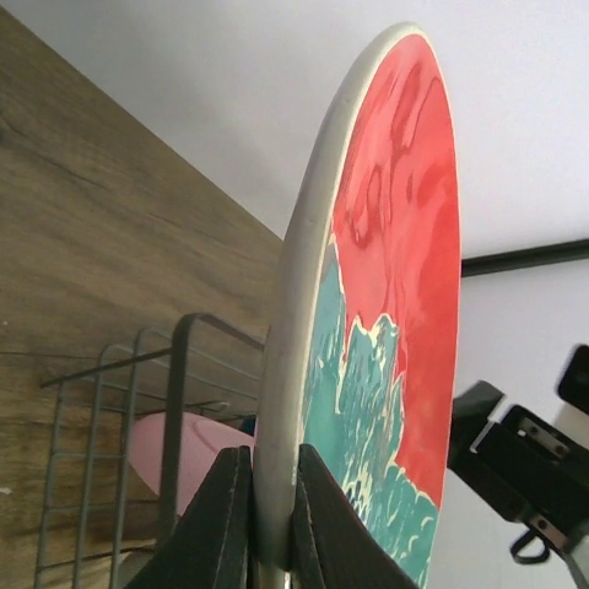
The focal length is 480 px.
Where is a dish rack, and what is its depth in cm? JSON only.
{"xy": [204, 377], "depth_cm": 48.0}
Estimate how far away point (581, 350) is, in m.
0.29
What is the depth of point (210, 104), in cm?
43.2
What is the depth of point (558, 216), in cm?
72.8
